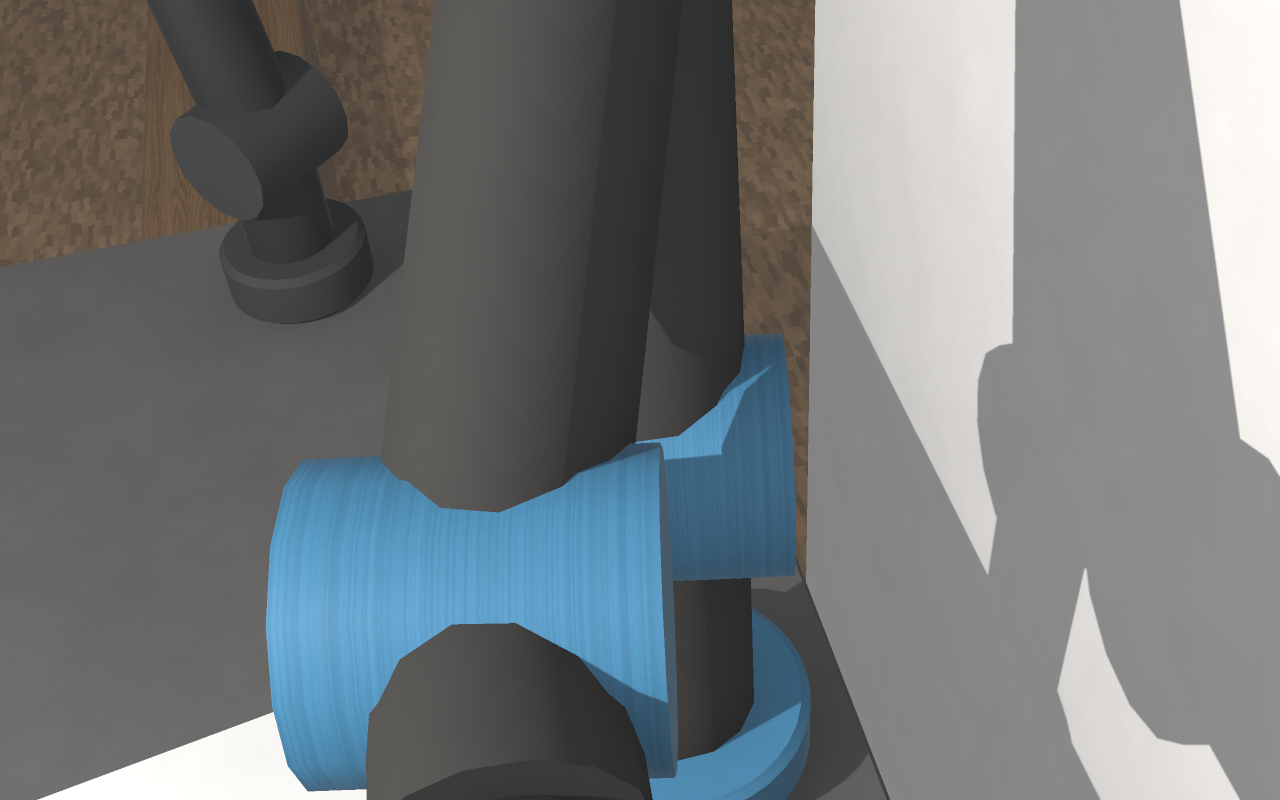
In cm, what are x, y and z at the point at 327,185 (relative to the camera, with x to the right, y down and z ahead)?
(-41.1, -28.2, 196.4)

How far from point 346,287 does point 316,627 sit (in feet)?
1.83

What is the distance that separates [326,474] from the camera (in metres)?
0.39

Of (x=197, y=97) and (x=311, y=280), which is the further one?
(x=311, y=280)

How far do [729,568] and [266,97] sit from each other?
1.444ft

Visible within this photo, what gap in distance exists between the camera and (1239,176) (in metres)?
0.51

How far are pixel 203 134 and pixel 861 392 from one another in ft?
1.60

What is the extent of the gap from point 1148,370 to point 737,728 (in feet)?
0.74

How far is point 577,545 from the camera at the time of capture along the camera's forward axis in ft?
1.21

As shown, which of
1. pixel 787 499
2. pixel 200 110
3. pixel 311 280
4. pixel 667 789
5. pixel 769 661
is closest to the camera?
pixel 787 499

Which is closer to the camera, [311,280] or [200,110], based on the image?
[200,110]

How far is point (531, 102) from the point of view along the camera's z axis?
1.257 ft

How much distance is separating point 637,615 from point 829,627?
1.01 metres

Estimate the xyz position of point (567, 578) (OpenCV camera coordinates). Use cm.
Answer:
(-1.8, 4.4, 36.5)

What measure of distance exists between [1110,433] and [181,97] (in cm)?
162.2

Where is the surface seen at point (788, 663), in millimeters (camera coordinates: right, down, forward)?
(66, 117, 663)

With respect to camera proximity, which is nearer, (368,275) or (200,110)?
(200,110)

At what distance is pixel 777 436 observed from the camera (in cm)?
50.6

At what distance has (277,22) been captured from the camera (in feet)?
6.94

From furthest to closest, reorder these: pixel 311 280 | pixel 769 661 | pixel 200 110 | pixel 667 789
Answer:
pixel 311 280, pixel 200 110, pixel 769 661, pixel 667 789

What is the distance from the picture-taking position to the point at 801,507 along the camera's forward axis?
1.68m

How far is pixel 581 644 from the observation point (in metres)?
0.36

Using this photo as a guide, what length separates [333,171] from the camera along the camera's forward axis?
2149mm
